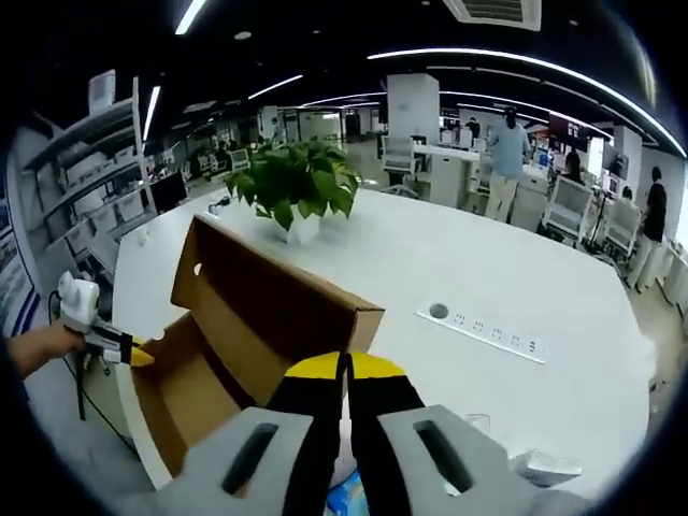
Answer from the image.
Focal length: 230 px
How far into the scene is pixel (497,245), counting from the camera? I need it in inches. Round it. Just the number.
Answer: 23
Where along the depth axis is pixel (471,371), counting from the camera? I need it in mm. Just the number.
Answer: 286
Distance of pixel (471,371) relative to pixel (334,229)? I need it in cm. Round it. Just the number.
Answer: 57
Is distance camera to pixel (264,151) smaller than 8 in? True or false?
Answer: false
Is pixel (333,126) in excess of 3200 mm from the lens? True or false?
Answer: true
